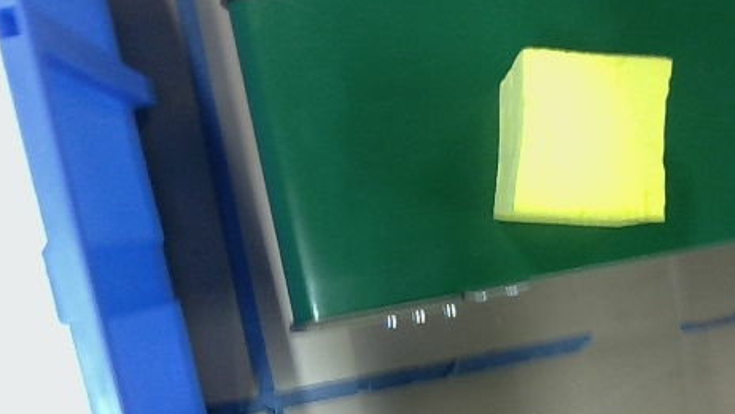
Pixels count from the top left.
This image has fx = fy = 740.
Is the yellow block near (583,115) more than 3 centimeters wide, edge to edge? yes
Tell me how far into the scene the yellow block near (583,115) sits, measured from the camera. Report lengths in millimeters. approximately 300 millimeters
